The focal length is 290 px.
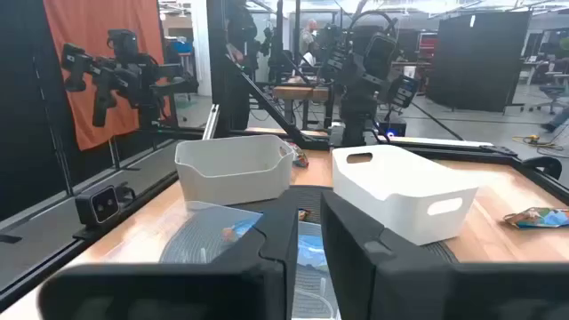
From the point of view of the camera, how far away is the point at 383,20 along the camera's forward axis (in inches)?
24.59

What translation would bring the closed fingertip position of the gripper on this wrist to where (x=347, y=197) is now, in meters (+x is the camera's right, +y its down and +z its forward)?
(0.092, 0.046, 0.360)

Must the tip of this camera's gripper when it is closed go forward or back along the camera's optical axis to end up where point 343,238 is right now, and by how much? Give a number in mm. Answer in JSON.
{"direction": "back", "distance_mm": 31}

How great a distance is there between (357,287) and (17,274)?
0.451 metres

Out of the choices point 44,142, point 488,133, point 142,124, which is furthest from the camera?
point 488,133

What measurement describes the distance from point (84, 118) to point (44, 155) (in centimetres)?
41.2

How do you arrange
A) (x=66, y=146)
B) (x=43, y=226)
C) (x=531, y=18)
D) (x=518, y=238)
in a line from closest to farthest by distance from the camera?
(x=518, y=238), (x=43, y=226), (x=66, y=146), (x=531, y=18)

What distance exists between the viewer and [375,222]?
0.251ft

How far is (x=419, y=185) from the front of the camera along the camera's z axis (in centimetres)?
48.5

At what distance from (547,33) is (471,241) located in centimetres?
594.0

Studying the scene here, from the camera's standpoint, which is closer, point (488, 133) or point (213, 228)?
point (213, 228)

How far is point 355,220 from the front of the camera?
0.252ft

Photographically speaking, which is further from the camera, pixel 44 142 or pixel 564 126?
pixel 564 126

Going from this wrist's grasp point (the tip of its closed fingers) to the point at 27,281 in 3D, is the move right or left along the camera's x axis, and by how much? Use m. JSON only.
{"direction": "left", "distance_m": 0.298}

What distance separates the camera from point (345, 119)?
741 millimetres

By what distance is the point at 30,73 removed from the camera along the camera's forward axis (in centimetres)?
190.9

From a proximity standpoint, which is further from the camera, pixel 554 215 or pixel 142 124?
pixel 142 124

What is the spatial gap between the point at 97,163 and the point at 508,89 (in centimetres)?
615.2

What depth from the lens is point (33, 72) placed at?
1920mm

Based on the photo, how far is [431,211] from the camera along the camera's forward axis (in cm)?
37.1

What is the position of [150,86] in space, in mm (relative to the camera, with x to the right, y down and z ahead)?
(-375, -202, 803)

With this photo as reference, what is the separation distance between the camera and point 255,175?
0.468 m

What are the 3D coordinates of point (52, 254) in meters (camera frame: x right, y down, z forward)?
(-0.291, 0.121, 0.357)

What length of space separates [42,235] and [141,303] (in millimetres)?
2384

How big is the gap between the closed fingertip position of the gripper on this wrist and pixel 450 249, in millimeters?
362

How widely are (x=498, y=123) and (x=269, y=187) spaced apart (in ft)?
17.447

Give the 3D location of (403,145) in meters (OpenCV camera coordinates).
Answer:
(0.320, -0.035, 0.770)
